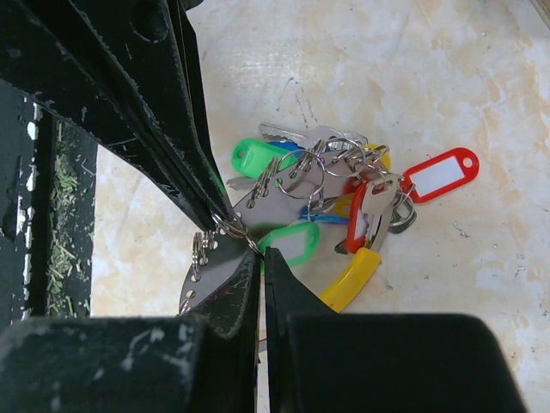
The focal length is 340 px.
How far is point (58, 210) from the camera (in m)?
0.236
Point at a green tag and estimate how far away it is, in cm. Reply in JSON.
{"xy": [296, 241], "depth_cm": 17.2}
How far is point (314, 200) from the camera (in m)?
0.168
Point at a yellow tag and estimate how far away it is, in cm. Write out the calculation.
Location: (348, 284)
Edge pixels: (343, 271), (362, 287)
Size in the image = sqrt((362 - 343)^2 + (287 - 271)^2) = 25 px
True size: about 1.4 cm
Depth = focal length * true size / size in the image = 340 * 1.4 / 25 = 19.0 cm
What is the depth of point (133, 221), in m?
0.214
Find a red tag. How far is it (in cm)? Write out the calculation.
Location: (455, 168)
Edge pixels: (404, 191), (477, 158)
Size in the image = sqrt((477 - 404)^2 + (191 - 158)^2) = 80 px
True size: about 4.8 cm
Depth = focal length * true size / size in the image = 340 * 4.8 / 80 = 20.4 cm
